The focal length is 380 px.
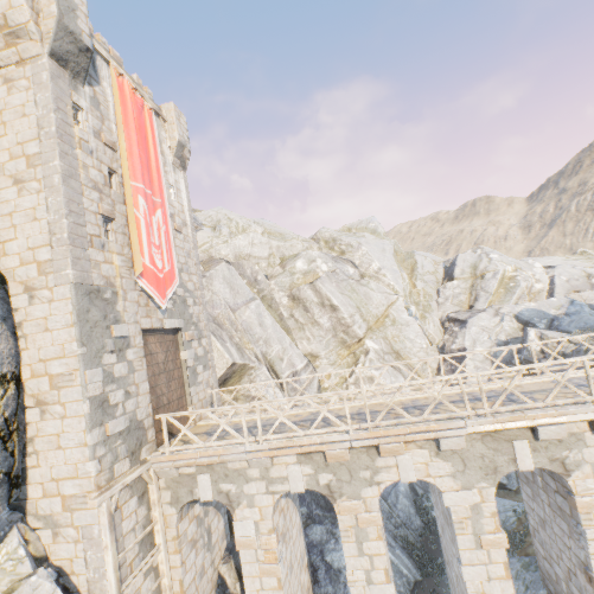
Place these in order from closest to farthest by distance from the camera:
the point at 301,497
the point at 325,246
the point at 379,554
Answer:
the point at 379,554 → the point at 301,497 → the point at 325,246

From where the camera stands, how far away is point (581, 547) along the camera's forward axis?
10159 mm

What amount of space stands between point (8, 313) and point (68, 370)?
223 cm

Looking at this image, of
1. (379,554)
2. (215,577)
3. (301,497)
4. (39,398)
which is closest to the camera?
(39,398)

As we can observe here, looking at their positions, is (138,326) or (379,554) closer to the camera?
(379,554)

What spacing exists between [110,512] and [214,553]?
598 centimetres

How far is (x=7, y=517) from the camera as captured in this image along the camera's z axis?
8.91m

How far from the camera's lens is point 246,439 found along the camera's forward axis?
11.0 m

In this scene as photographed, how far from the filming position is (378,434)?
10454mm

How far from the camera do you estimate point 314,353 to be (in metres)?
26.1

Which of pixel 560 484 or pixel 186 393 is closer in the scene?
pixel 560 484

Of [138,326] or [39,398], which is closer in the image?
[39,398]

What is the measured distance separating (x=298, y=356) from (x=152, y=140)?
15.1 m

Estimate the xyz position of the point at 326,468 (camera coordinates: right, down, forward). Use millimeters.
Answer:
(813, 4847, 10882)

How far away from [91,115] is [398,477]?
14269 millimetres

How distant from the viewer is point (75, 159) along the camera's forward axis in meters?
10.5

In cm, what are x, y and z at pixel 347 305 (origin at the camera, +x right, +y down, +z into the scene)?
(366, 58, 2789)

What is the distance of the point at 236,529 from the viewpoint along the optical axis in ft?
36.5

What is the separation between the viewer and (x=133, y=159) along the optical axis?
13.4 m

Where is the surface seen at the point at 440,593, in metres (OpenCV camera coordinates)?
(5.58, 11.59, 15.43)

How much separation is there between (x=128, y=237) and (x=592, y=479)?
48.9 ft

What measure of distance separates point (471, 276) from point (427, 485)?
17759mm

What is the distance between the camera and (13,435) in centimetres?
893
